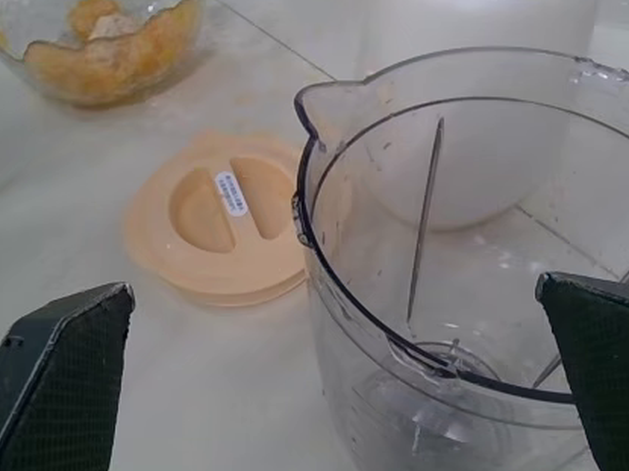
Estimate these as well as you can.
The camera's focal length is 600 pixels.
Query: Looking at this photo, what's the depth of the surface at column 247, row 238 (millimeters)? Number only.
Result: 340
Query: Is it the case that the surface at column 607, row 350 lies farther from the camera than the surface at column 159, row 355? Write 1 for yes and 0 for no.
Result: 0
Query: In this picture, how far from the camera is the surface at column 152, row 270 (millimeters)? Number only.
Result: 337
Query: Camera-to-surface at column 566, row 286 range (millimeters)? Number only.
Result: 97
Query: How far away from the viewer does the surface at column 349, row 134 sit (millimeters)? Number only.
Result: 191
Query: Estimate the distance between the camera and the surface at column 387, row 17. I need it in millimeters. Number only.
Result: 315
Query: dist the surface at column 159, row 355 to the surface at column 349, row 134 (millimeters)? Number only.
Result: 185
